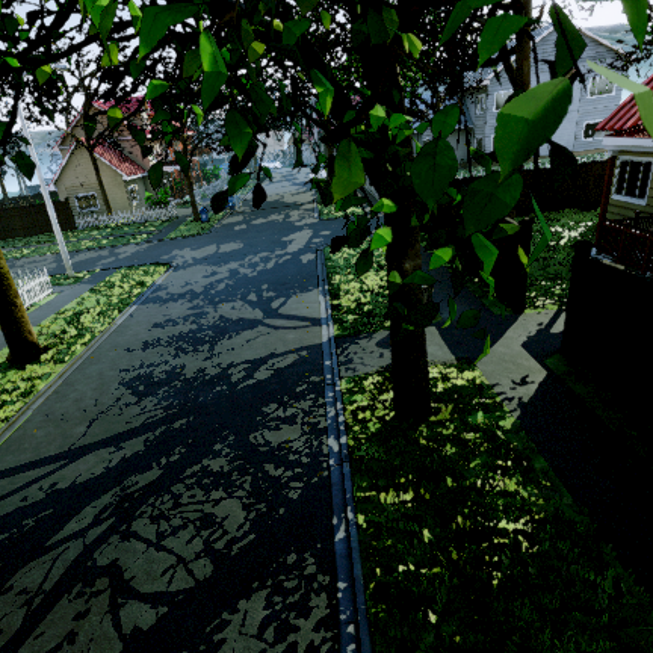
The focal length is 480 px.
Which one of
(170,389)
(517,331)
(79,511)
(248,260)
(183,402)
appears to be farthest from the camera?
(248,260)

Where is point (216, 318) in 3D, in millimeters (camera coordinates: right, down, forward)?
(-3446, -220, 14895)

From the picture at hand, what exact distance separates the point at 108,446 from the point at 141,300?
404 inches

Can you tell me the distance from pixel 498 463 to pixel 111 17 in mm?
7078

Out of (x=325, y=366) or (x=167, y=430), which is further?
(x=325, y=366)

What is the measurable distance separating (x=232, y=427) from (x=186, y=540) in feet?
9.40

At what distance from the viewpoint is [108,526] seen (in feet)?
21.3

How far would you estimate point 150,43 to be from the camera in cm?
114

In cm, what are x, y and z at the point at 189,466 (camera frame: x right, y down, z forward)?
(-231, 237, 775)

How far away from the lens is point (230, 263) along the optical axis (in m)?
21.8

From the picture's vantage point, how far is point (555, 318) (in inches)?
475

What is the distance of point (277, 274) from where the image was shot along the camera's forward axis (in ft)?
63.1

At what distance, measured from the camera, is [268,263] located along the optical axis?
829 inches

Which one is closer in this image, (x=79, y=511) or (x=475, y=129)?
(x=79, y=511)

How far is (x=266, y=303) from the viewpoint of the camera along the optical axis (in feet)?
52.1

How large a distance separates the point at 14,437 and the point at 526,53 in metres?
20.6

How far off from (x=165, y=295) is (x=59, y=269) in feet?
35.6

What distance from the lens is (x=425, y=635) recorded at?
467cm

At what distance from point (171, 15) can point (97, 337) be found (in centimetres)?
1465

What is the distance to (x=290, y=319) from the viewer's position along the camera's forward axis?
14180 millimetres

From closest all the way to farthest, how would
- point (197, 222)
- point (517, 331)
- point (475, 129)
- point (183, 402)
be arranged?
point (183, 402) → point (517, 331) → point (197, 222) → point (475, 129)

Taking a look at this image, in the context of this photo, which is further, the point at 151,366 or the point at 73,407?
the point at 151,366

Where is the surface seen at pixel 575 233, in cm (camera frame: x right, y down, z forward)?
(860, -312, 1854)
